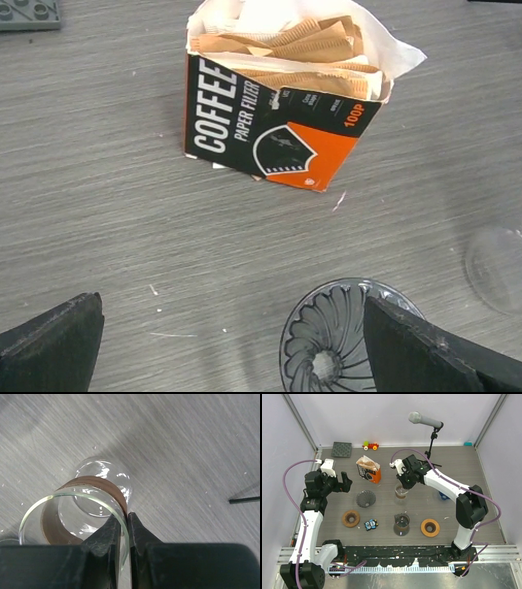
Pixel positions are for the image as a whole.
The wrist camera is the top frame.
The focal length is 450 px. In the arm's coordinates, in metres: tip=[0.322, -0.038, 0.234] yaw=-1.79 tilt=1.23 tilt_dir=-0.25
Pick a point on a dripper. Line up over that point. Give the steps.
Dripper: at (337, 361)
Going straight down, the gripper lands at: (204, 367)
Error right in the image ≈ 0.106 m
Error up in the image ≈ 0.005 m
Image right, in the arm's axes = (cos(yaw), sin(yaw)) = (cos(-1.79), sin(-1.79)) = (-0.217, -0.976)
Image up, in the arm's axes = (-sin(yaw), cos(yaw)) = (0.976, -0.217)
Move = error right · image right + error up · image up = 0.106 · (-0.217, -0.976) + 0.005 · (0.976, -0.217) = (-0.018, -0.105) m
New position = tip + move = (0.322, -0.038) + (-0.018, -0.105) = (0.304, -0.143) m
Length of the move = √((-0.018)² + (-0.105)²) = 0.107 m
Lined up already (within 0.02 m)? 0.107 ≥ 0.02, so no
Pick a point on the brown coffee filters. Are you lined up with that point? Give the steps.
Brown coffee filters: at (296, 47)
Going straight down, the gripper lands at: (204, 367)
Error right in the image ≈ 0.048 m
Error up in the image ≈ 0.188 m
Image right, in the arm's axes = (cos(yaw), sin(yaw)) = (cos(-1.79), sin(-1.79)) = (-0.217, -0.976)
Image up, in the arm's axes = (-sin(yaw), cos(yaw)) = (0.976, -0.217)
Move = error right · image right + error up · image up = 0.048 · (-0.217, -0.976) + 0.188 · (0.976, -0.217) = (0.173, -0.088) m
New position = tip + move = (0.322, -0.038) + (0.173, -0.088) = (0.495, -0.126) m
Length of the move = √(0.173² + (-0.088)²) = 0.194 m
Lined up (within 0.02 m)? 0.194 ≥ 0.02, so no
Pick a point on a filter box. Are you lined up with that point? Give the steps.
Filter box: at (271, 129)
Going straight down, the gripper lands at: (204, 367)
Error right in the image ≈ 0.042 m
Error up in the image ≈ 0.168 m
Image right, in the arm's axes = (cos(yaw), sin(yaw)) = (cos(-1.79), sin(-1.79)) = (-0.217, -0.976)
Image up, in the arm's axes = (-sin(yaw), cos(yaw)) = (0.976, -0.217)
Move = error right · image right + error up · image up = 0.042 · (-0.217, -0.976) + 0.168 · (0.976, -0.217) = (0.155, -0.077) m
New position = tip + move = (0.322, -0.038) + (0.155, -0.077) = (0.477, -0.115) m
Length of the move = √(0.155² + (-0.077)²) = 0.173 m
Lined up (within 0.02 m)? 0.173 ≥ 0.02, so no
